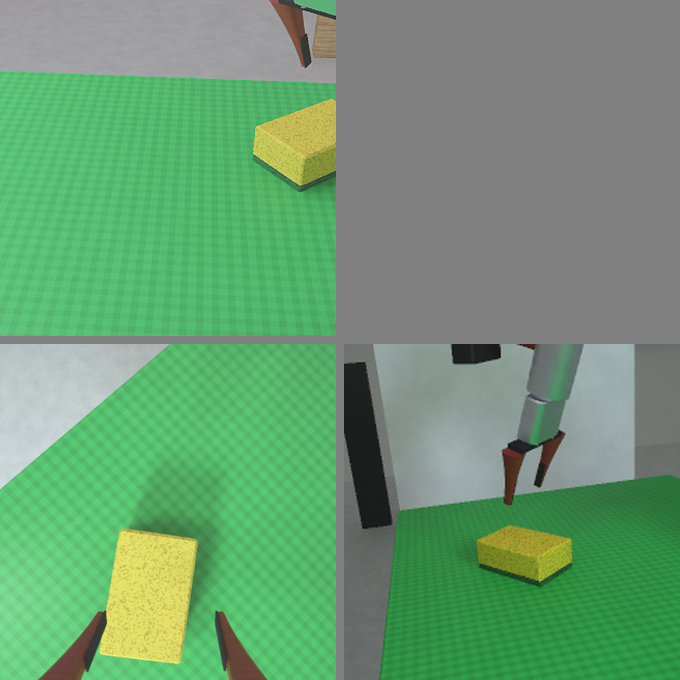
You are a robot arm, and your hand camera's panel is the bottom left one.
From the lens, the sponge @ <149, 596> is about 20.2 centimeters away.
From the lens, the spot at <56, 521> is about 24.5 centimeters away.
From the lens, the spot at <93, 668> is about 23.5 centimeters away.
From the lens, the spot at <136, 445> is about 25.0 centimeters away.
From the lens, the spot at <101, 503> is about 24.6 centimeters away.
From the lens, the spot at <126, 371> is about 115.6 centimeters away.
